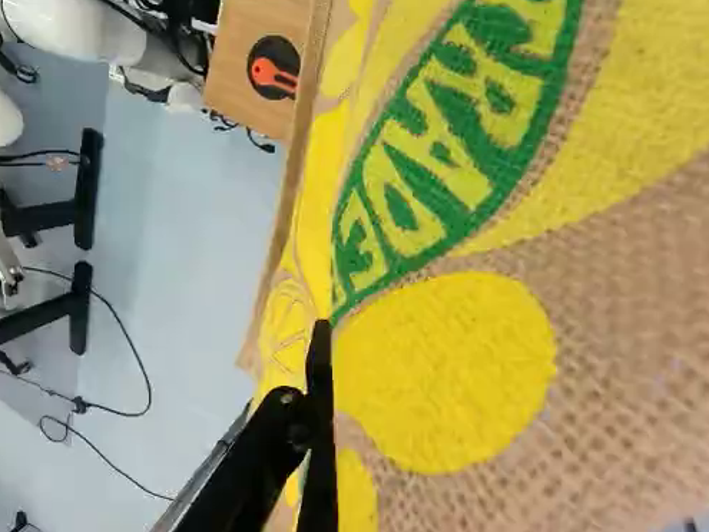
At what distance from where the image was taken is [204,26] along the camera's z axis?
2.408 ft

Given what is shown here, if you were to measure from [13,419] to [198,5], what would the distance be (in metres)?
2.926

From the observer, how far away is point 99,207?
1.570 metres

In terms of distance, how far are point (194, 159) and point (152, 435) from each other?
62.07 inches

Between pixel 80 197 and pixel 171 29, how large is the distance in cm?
117.8

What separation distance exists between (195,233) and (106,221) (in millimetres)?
474

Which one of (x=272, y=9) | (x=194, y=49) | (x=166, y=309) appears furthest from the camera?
(x=166, y=309)

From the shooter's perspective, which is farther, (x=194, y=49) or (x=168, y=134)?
(x=168, y=134)

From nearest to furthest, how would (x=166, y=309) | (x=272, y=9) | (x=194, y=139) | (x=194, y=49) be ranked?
(x=272, y=9), (x=194, y=49), (x=194, y=139), (x=166, y=309)

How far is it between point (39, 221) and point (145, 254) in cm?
40.6

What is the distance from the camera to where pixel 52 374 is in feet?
6.662

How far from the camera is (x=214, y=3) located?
28.76 inches

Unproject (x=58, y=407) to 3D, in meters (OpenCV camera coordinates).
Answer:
(-1.800, 0.860, 2.113)

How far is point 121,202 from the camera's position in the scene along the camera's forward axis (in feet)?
5.030

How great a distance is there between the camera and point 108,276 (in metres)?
1.687

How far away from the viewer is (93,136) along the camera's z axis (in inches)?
57.42

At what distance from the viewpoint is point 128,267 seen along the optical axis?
1.636 m

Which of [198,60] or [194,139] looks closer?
[198,60]

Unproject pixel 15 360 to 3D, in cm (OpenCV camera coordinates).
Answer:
(-204.4, 56.8, 207.8)

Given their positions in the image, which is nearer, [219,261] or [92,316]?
[219,261]

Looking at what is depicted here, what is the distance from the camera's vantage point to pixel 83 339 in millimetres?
1850

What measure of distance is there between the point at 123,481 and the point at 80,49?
254.4 cm

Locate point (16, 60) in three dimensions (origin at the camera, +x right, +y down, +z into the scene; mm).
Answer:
(-1461, -885, 1418)
